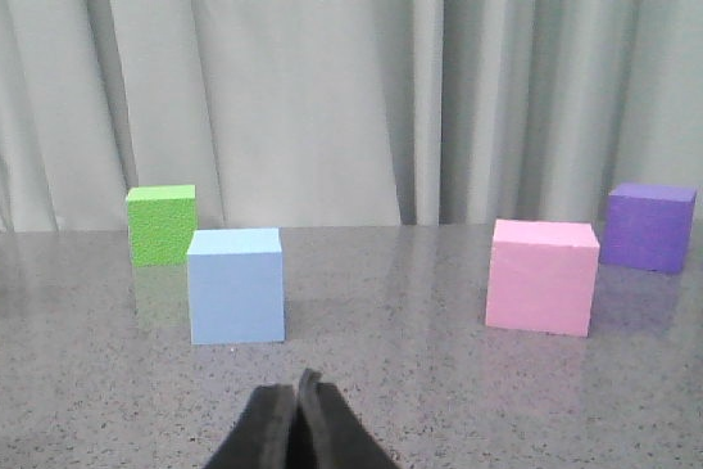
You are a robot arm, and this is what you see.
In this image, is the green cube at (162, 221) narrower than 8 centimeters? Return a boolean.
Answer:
true
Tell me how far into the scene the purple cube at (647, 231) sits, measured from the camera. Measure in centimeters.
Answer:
Around 52.2 centimeters.
